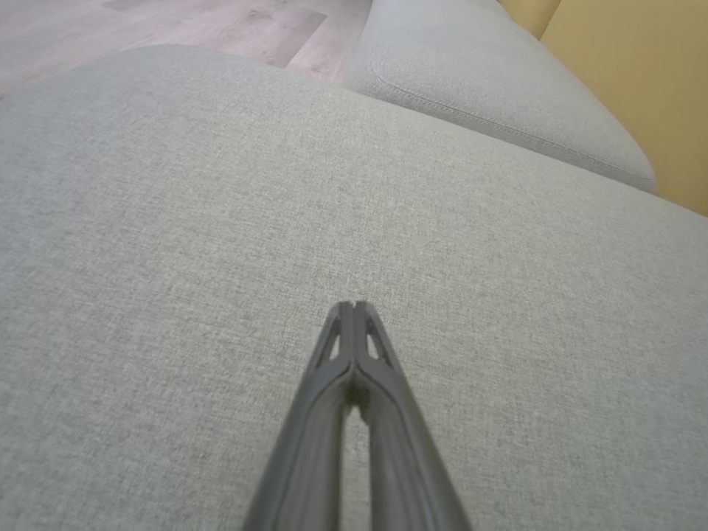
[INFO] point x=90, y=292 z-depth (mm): 146
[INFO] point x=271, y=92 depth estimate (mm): 316
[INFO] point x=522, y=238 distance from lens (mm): 243
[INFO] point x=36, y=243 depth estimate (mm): 156
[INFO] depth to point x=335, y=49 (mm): 1671
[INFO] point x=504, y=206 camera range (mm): 266
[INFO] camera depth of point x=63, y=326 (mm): 135
